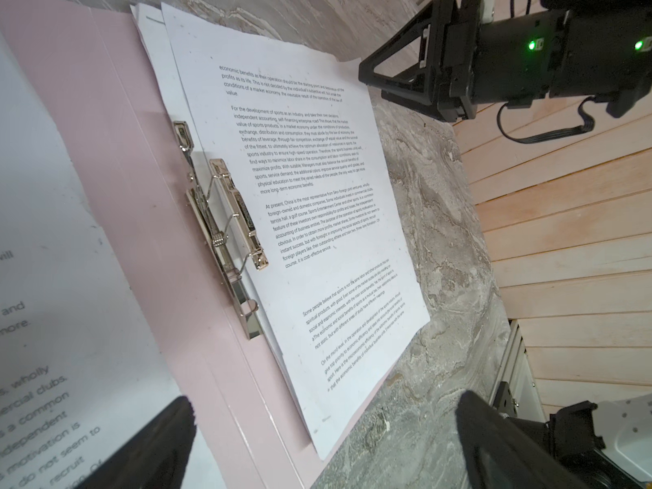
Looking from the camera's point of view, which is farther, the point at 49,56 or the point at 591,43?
the point at 591,43

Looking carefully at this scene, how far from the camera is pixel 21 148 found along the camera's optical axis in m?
0.12

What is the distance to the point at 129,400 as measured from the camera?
0.419 ft

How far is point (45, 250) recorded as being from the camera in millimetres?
117

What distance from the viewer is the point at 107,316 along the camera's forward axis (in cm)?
12.8

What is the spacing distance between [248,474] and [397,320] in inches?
7.62

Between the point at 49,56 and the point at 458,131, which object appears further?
the point at 458,131

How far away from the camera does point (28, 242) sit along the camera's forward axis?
0.373 feet

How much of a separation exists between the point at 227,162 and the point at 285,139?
0.204 ft

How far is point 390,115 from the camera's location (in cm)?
40.1

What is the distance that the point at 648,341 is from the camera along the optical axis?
1.752 ft

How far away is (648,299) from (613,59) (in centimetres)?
57.9

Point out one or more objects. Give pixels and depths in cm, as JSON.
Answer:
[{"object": "metal clip", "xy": [232, 220], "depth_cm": 17.2}]

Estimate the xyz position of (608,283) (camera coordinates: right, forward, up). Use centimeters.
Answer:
(57.1, 55.5, -7.4)

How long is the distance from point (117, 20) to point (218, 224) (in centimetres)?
12.4

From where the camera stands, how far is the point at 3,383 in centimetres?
10.2

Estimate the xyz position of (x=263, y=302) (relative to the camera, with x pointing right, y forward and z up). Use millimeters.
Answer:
(-43, 187, -38)

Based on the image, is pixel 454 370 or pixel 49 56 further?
pixel 454 370
